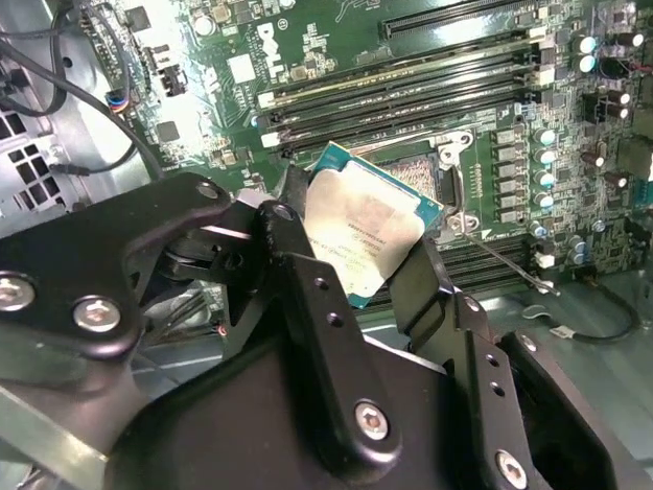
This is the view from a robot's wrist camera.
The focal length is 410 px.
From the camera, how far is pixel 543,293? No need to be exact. 11 inches.
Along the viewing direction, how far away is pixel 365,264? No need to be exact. 6 inches.
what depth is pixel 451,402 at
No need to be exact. 3 inches.
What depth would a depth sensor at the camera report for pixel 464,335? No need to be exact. 4 inches.
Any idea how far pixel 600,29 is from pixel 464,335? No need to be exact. 8 inches.
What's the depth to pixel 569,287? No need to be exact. 11 inches.
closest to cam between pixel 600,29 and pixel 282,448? Pixel 282,448.
